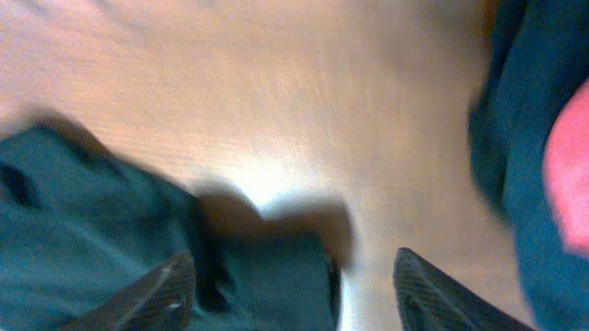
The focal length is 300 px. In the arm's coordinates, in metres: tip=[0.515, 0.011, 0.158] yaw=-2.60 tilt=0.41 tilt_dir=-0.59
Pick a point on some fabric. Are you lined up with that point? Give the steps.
Fabric: at (567, 146)
Going straight down, the gripper lands at: (327, 192)
Offset right in the image ~ 0.120 m
Offset up in the image ~ 0.041 m
Image right, in the arm's axes = (cos(yaw), sin(yaw)) = (cos(-2.60), sin(-2.60)) = (-0.857, -0.516)
Image up, in the arm's axes = (-sin(yaw), cos(yaw)) = (0.516, -0.857)
Move = offset right * image right + offset up * image up = 0.120 * (-0.857, -0.516) + 0.041 * (0.516, -0.857) = (-0.082, -0.097) m
New position = tip + move = (0.515, 0.011) + (-0.082, -0.097) = (0.433, -0.086) m
Distance to move = sqrt((-0.082)**2 + (-0.097)**2) = 0.127 m
Lined up (within 0.02 m)? 0.127 >= 0.02, so no
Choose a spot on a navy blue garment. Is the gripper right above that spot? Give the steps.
Navy blue garment: at (540, 33)
Going straight down, the gripper lands at: (327, 192)
Offset right in the image ~ 0.116 m
Offset up in the image ~ 0.101 m
Image right, in the arm's axes = (cos(yaw), sin(yaw)) = (cos(-2.60), sin(-2.60)) = (-0.857, -0.516)
Image up, in the arm's axes = (-sin(yaw), cos(yaw)) = (0.516, -0.857)
Move = offset right * image right + offset up * image up = 0.116 * (-0.857, -0.516) + 0.101 * (0.516, -0.857) = (-0.047, -0.146) m
New position = tip + move = (0.515, 0.011) + (-0.047, -0.146) = (0.468, -0.135) m
Distance to move = sqrt((-0.047)**2 + (-0.146)**2) = 0.153 m
Lined up (within 0.02 m)? 0.153 >= 0.02, so no
